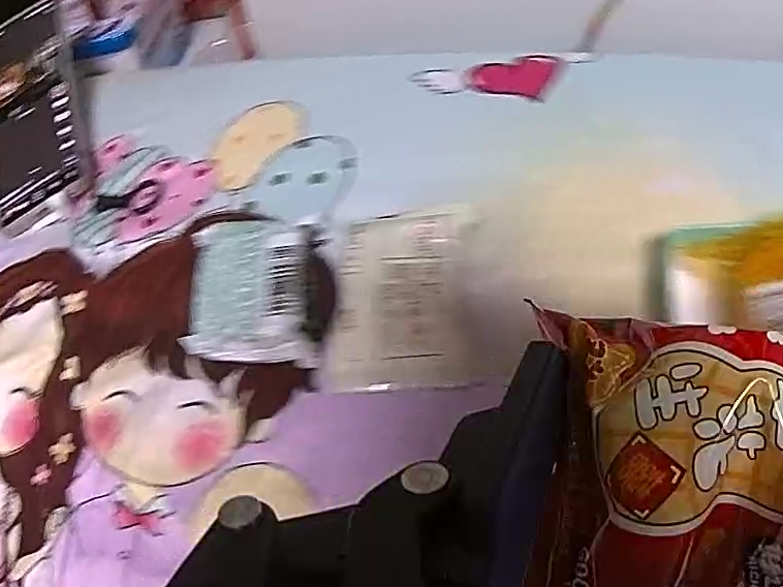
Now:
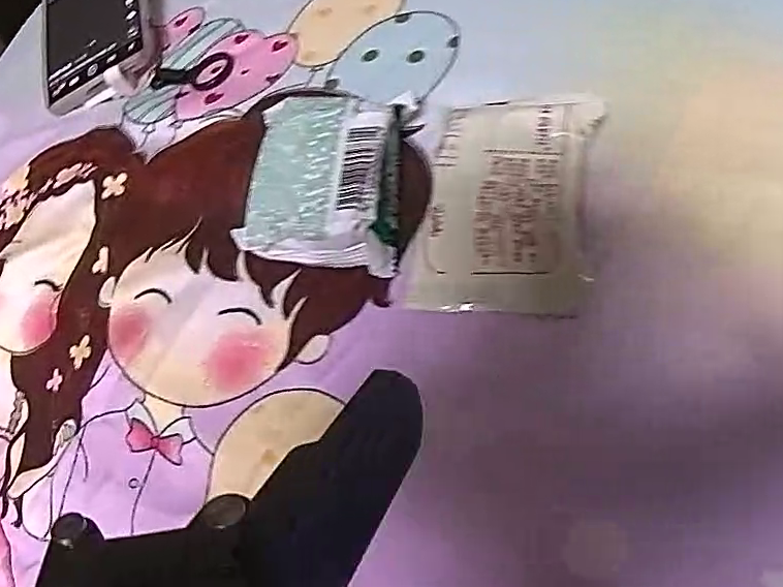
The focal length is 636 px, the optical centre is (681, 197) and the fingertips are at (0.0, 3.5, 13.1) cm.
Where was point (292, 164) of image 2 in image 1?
[227, 280]
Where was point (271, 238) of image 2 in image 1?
[216, 342]
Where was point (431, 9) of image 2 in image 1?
[328, 134]
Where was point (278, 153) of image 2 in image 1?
[215, 271]
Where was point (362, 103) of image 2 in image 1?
[280, 225]
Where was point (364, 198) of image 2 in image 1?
[290, 305]
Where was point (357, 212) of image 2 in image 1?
[287, 316]
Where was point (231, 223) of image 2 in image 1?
[181, 332]
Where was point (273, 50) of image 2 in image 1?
[196, 176]
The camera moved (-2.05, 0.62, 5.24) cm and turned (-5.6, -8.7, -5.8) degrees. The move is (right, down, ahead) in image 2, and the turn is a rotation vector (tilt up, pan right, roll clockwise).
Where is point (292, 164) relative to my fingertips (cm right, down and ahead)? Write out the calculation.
In image 1: (227, 280)
Lens distortion: too large to triangulate
Estimated depth ≈ 19.5 cm
Right of the camera ≈ -13.8 cm
Down from the camera ≈ -1.2 cm
Offset = (right, down, depth) - fingertips = (-13.8, -1.2, 19.5) - (0.0, 3.5, 13.1) = (-13.8, -4.7, 6.4) cm
Between the fingers? no
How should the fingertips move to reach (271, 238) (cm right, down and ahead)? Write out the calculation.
In image 1: (216, 342)
Lens distortion: too large to triangulate
Estimated depth ≈ 18.5 cm
Right of the camera ≈ -14.1 cm
Down from the camera ≈ 1.4 cm
Offset = (right, down, depth) - fingertips = (-14.1, 1.4, 18.5) - (0.0, 3.5, 13.1) = (-14.1, -2.1, 5.4) cm
Between the fingers? no
